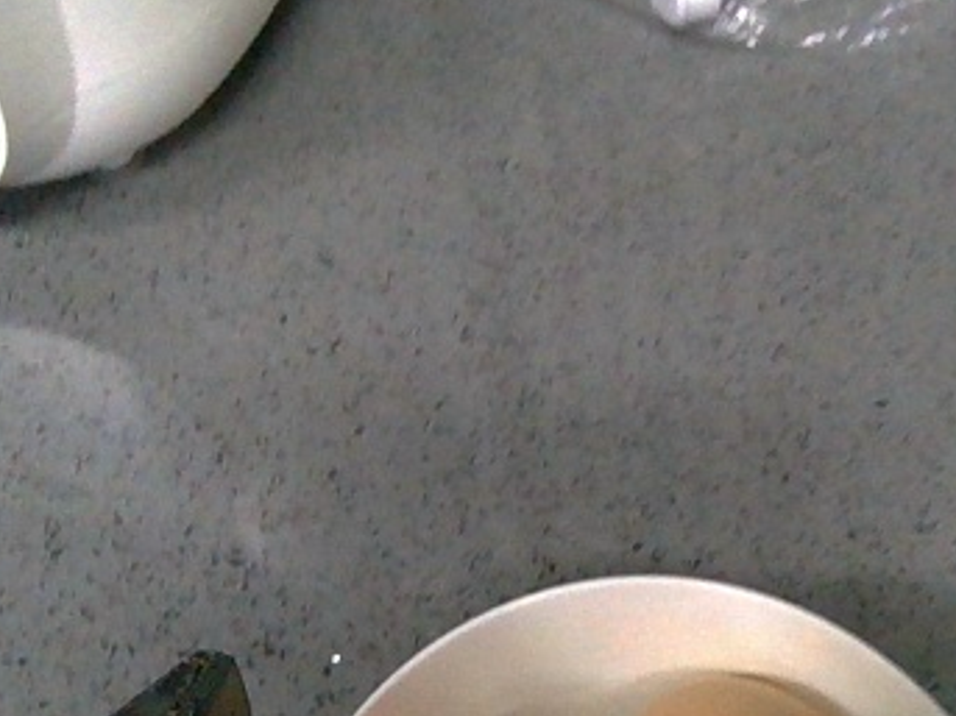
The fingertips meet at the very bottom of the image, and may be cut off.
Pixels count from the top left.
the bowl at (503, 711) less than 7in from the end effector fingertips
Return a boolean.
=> true
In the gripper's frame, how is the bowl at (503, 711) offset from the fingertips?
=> left: 0.9in, down: 2.9in, forward: 3.0in
